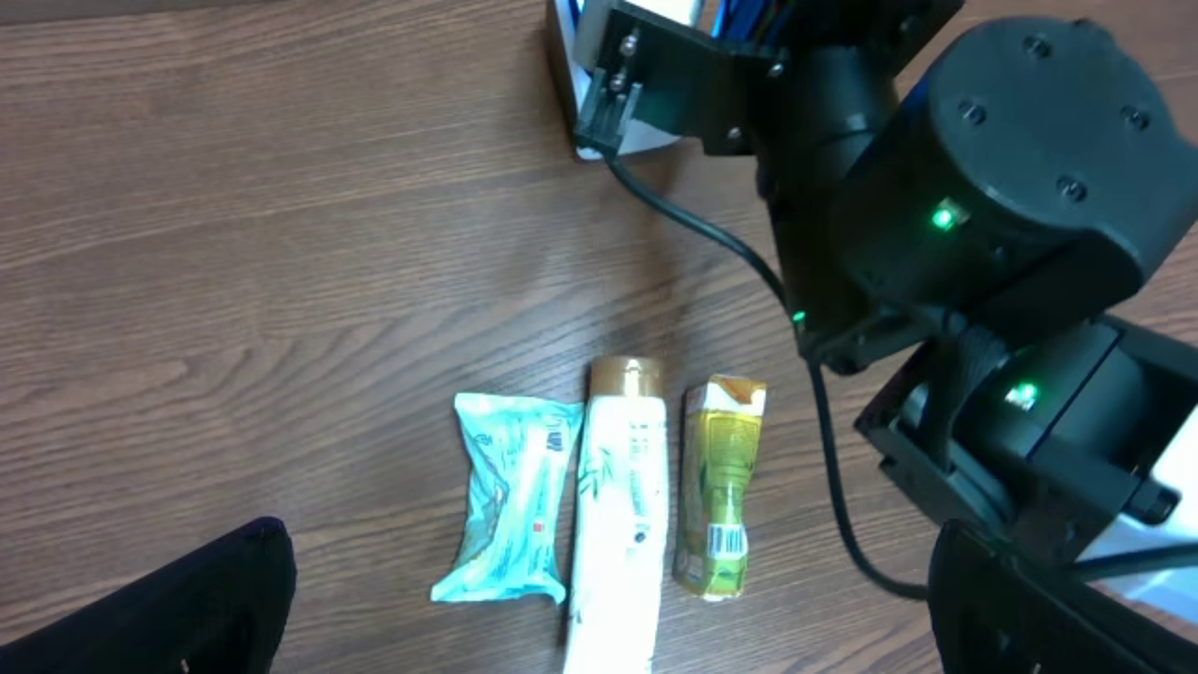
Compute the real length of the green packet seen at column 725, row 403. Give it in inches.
Around 5.2in long.

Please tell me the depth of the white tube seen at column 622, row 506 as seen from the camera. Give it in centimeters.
Close to 37.0cm.

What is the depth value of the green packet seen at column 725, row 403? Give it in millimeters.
It's roughly 378mm from the lens.

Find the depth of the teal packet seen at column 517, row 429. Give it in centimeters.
Roughly 38.4cm from the viewpoint.

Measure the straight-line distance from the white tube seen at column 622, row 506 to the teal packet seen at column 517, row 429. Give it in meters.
Around 0.081m, point to point.

